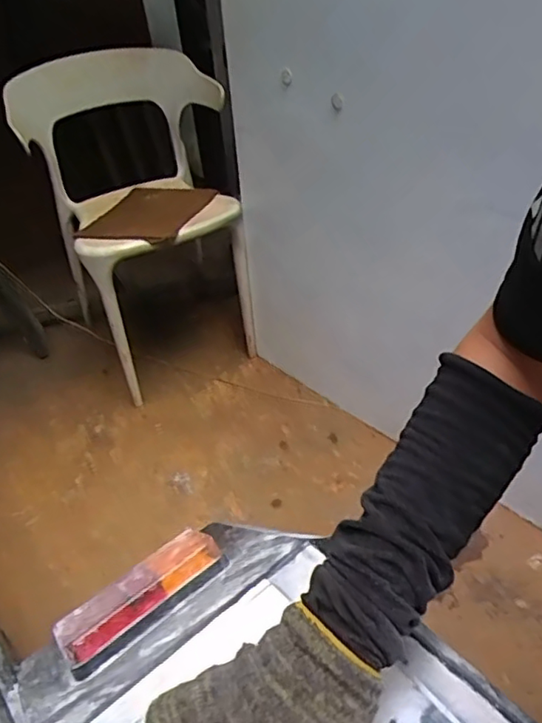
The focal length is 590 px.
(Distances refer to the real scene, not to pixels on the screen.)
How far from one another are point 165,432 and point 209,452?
0.139 metres

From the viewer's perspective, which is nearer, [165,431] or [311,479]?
[311,479]

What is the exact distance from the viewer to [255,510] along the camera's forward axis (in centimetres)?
121.9

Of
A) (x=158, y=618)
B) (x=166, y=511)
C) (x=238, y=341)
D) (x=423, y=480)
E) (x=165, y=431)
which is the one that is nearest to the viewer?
(x=423, y=480)

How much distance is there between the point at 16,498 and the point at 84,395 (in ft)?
1.174

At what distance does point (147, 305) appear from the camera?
177.7cm

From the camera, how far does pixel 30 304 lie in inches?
68.15

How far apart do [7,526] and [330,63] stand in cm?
116.7

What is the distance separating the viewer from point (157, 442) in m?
1.436

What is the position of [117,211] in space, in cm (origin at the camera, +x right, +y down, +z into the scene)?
(-38.5, -37.8, 147.5)

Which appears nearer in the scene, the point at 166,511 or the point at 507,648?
the point at 507,648

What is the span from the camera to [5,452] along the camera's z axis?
1433 mm

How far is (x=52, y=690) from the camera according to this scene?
45.9 cm

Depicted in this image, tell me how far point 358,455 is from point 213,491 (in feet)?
1.085

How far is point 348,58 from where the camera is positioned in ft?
3.804

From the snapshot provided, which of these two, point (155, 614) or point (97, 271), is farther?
point (97, 271)

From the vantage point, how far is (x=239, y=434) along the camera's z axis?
4.706 ft

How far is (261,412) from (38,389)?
643 mm

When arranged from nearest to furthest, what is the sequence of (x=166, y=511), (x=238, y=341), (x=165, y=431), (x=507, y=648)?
1. (x=507, y=648)
2. (x=166, y=511)
3. (x=165, y=431)
4. (x=238, y=341)

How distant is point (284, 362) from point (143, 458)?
1.607 ft

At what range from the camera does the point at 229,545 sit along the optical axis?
55.5cm

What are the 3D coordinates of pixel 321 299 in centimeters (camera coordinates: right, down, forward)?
(13.7, -17.0, 159.5)

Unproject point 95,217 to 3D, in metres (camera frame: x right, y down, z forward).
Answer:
(-0.436, -0.356, 1.455)
